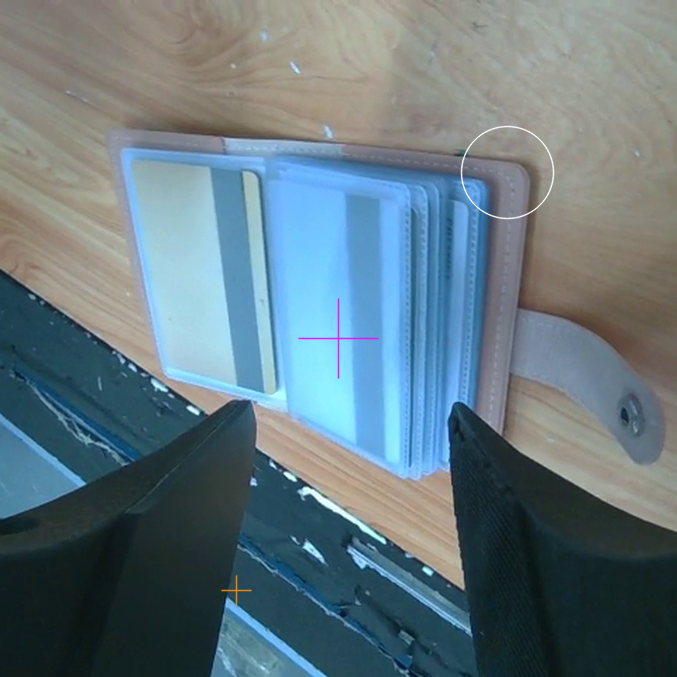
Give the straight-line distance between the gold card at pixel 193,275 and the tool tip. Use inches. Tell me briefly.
Right now, the gold card at pixel 193,275 is 4.1 inches from the gripper tips.
